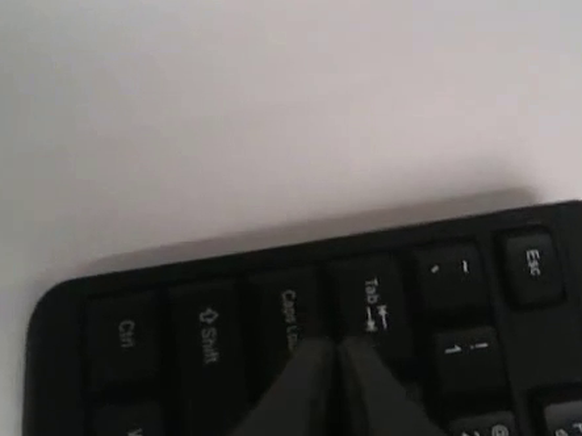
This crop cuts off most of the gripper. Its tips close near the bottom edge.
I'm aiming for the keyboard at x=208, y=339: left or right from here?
Going by the photo, left.
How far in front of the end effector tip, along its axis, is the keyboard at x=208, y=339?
1.1 inches in the pointing direction.
